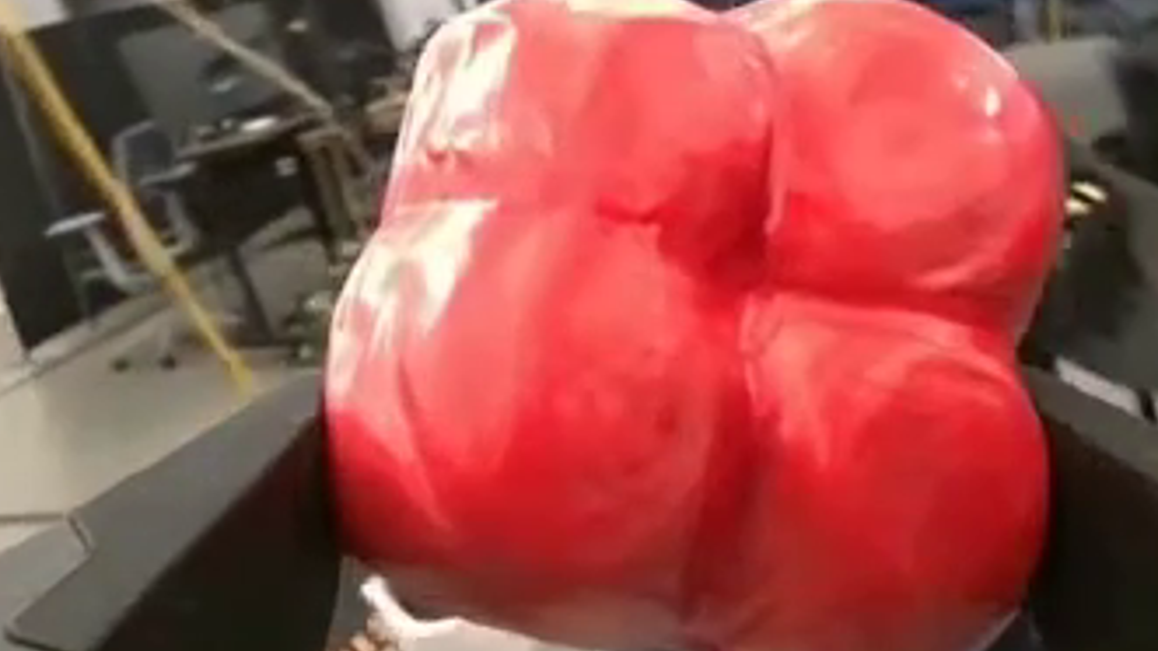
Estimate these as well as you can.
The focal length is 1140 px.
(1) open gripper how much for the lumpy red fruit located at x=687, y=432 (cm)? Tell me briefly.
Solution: The estimated width of the lumpy red fruit located at x=687, y=432 is 5.6cm.
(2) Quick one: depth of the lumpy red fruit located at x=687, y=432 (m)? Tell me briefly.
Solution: Looking through the camera, the lumpy red fruit located at x=687, y=432 is about 0.087m away.
